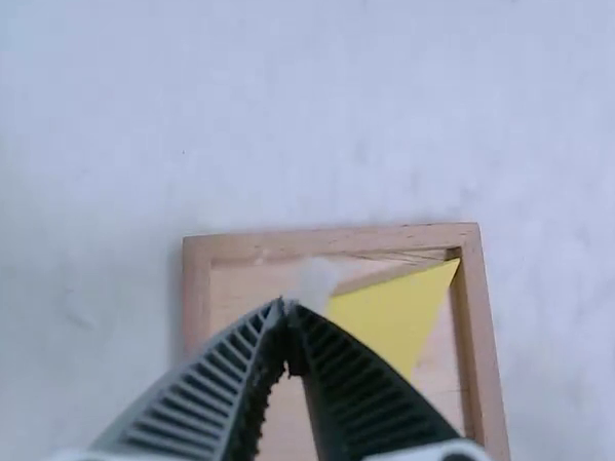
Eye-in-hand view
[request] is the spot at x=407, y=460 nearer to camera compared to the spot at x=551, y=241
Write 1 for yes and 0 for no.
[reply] 1
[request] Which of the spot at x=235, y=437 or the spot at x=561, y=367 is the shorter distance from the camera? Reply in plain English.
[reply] The spot at x=235, y=437 is the nearer one.
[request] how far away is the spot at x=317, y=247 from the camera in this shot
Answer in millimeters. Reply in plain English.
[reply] It's 190 mm away.
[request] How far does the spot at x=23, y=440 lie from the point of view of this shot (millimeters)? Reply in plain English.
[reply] Around 165 mm.
